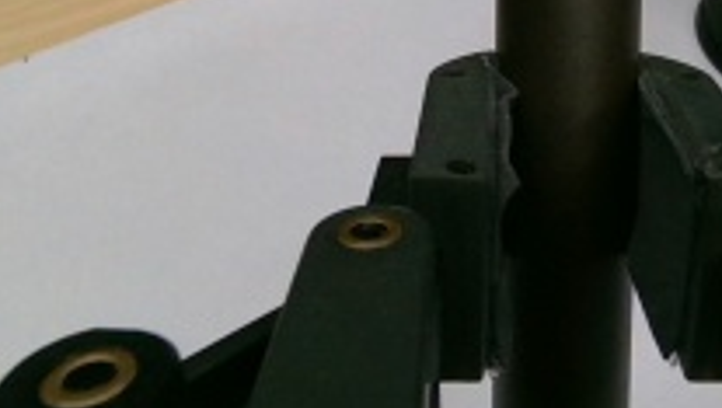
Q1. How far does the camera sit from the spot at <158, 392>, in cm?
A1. Around 6.4 centimetres.

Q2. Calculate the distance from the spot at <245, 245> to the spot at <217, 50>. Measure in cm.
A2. Around 8.9 centimetres.

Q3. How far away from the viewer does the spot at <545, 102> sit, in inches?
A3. Around 3.7 inches.

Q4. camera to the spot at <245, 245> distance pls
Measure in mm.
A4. Around 245 millimetres.

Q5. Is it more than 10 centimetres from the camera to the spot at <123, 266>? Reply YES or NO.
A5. YES.

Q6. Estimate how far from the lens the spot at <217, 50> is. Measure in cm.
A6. Around 29.7 centimetres.

